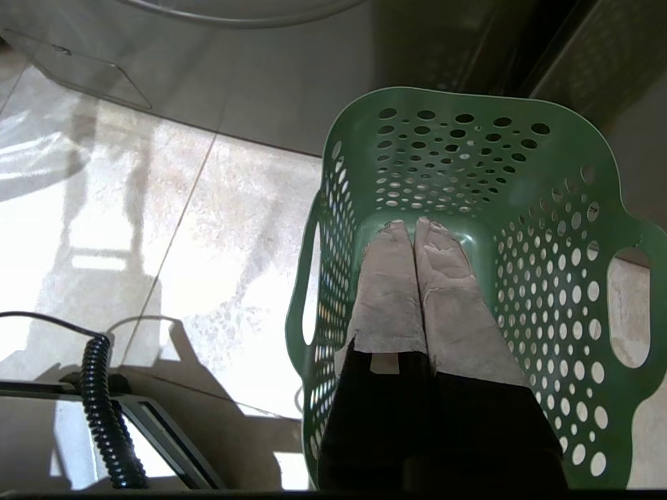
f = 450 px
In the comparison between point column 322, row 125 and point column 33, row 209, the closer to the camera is point column 322, row 125.
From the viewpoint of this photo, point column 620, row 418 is 36 centimeters away.
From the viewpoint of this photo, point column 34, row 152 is 75 centimeters away.
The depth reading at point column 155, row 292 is 70 centimeters.
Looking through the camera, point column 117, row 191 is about 73 centimeters away.
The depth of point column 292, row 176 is 73 centimeters.
